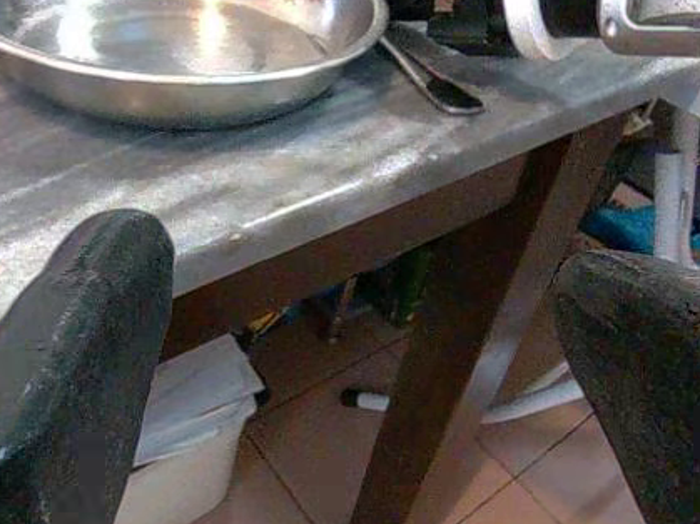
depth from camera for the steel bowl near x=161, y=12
Roughly 0.272 m from the viewpoint.
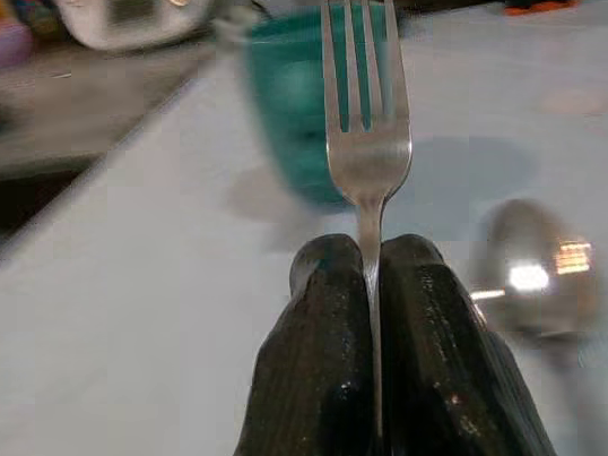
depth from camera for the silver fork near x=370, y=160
Roughly 0.116 m from the viewpoint.
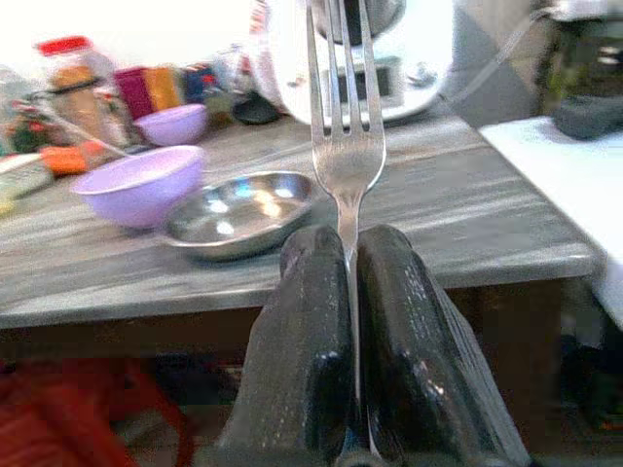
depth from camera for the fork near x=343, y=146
Roughly 0.122 m from the viewpoint.
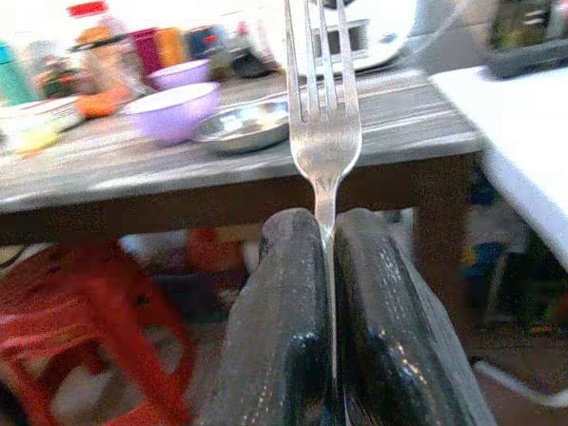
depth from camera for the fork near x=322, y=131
Roughly 0.124 m from the viewpoint.
